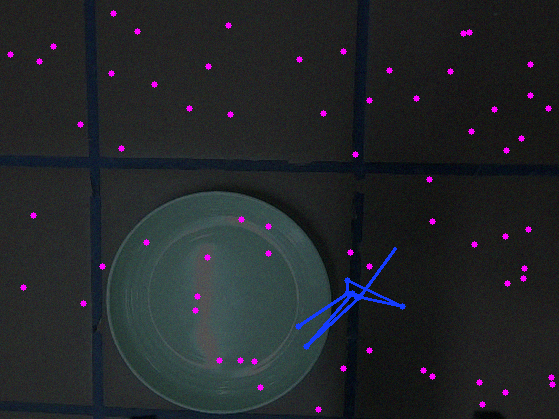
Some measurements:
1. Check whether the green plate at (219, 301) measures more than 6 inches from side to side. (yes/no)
yes
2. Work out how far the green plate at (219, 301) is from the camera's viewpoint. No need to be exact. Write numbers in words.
nineteen inches
